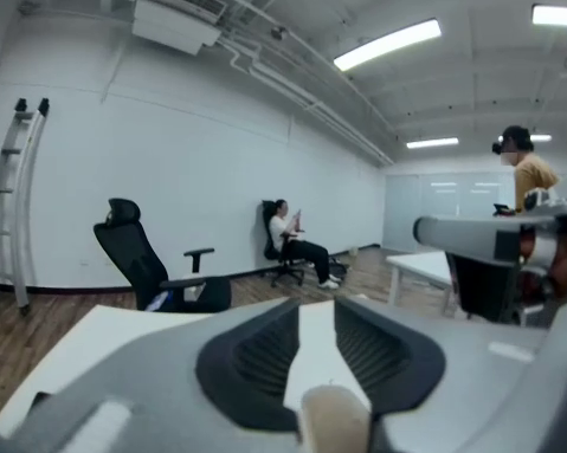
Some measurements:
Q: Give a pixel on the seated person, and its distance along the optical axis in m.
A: (296, 241), 2.1 m
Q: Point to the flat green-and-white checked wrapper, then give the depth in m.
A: I can't answer that: there isn't a flat green-and-white checked wrapper in the photo.
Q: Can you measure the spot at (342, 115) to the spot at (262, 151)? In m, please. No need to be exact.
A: 1.8 m
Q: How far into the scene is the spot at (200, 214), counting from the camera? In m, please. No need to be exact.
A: 1.9 m
